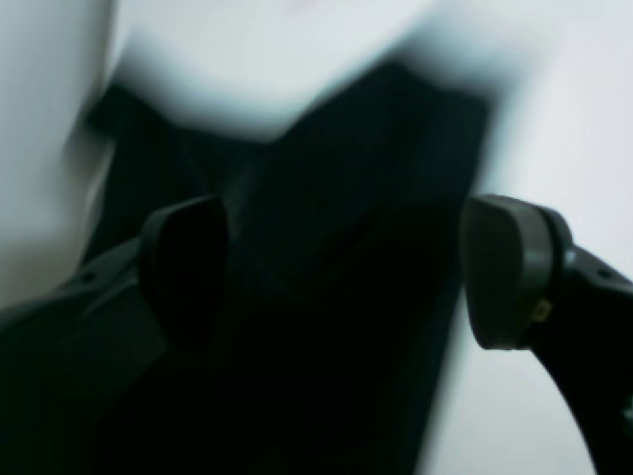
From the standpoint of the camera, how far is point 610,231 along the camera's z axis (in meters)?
0.149

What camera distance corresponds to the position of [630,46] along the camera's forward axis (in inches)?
5.85

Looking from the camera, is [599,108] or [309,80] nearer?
[599,108]

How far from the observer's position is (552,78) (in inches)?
6.38

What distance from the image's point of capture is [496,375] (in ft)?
0.537

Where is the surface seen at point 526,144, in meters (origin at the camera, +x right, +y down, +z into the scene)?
(0.103, -0.046, 0.166)

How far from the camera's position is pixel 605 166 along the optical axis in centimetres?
15.1

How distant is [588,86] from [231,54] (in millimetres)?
205

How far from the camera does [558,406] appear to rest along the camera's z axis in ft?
0.497

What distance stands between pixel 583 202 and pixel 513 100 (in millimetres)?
60

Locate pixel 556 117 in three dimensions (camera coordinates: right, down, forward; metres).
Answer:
(0.115, -0.057, 0.160)

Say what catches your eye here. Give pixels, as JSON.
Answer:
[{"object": "blurred black cloth", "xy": [346, 164]}]

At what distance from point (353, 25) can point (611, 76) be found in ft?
0.436

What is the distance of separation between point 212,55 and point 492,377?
25.5 centimetres

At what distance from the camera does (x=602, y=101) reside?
0.500 ft

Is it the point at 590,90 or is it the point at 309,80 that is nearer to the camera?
the point at 590,90

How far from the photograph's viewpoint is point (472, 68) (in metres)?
0.179
